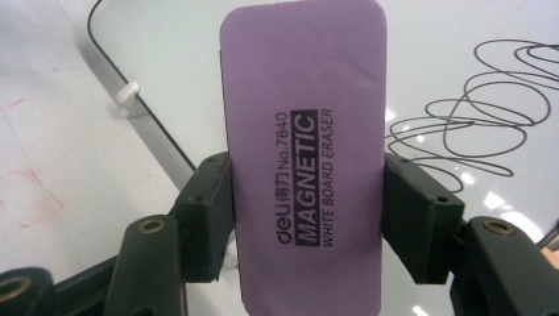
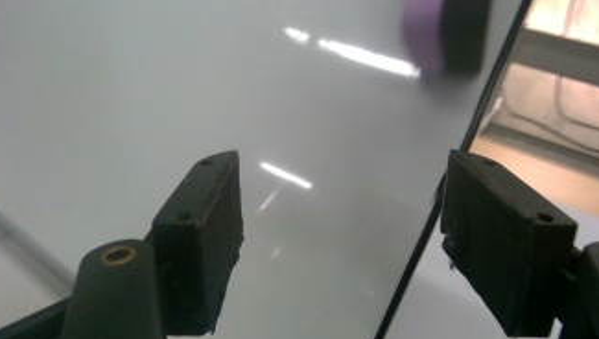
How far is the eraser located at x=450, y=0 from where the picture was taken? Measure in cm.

16.5 cm

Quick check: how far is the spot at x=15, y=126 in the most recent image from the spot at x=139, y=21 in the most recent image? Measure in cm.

12.6 cm

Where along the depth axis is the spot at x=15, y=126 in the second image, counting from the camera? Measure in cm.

28.8 cm

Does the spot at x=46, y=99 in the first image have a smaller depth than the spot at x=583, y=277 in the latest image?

nope

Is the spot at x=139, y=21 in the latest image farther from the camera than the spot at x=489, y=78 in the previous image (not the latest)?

yep

